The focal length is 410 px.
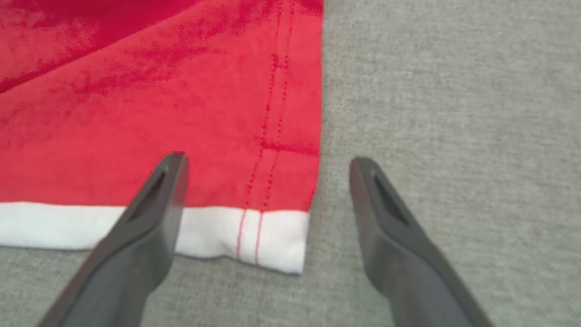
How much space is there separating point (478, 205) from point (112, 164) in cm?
10.7

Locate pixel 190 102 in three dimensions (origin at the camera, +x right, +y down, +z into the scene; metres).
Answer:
(-0.034, -0.021, 0.139)

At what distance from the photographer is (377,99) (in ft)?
0.46

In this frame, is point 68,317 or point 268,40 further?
point 268,40

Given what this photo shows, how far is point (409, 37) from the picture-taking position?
0.16m

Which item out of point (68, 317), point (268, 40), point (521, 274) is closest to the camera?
point (68, 317)

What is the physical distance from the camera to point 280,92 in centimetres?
13.8

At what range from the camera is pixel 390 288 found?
8.1cm

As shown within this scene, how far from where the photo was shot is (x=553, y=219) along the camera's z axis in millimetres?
110

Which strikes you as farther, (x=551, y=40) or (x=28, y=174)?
(x=551, y=40)

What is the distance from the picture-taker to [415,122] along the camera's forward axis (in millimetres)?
132

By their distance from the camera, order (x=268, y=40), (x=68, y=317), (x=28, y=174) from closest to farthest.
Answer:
(x=68, y=317)
(x=28, y=174)
(x=268, y=40)

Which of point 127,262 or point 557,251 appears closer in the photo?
point 127,262

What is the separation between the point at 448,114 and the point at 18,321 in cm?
13.8

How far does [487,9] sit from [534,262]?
0.360 feet

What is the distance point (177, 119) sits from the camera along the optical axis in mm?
135

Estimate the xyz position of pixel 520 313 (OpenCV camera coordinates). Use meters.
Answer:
(0.053, 0.034, 0.098)

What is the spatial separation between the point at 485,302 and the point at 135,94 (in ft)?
0.40

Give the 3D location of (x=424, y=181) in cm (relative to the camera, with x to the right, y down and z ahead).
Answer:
(3.8, 0.5, 11.9)

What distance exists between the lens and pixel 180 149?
0.416ft

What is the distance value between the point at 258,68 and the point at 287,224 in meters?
0.06

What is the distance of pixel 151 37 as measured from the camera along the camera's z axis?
0.484 ft
